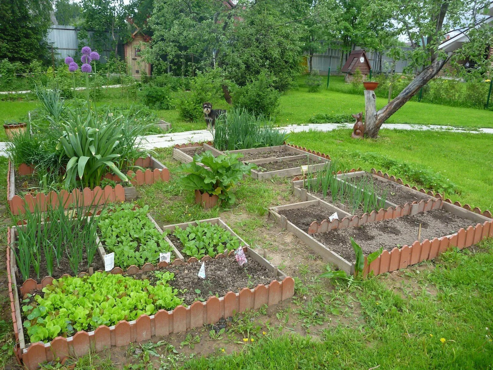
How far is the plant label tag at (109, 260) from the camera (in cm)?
300.6
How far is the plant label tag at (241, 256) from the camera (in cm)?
316.6
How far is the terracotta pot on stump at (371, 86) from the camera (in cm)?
853.9
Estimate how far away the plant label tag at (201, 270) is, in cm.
300.8
